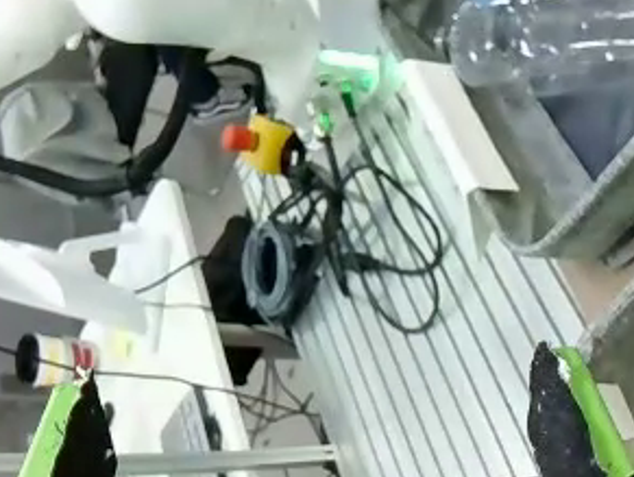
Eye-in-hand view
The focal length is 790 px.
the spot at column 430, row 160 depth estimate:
86.7 cm
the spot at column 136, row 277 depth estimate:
123.5 cm
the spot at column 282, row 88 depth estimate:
95.9 cm
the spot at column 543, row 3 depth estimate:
50.8 cm
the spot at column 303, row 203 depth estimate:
105.9 cm
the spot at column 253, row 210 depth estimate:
116.5 cm
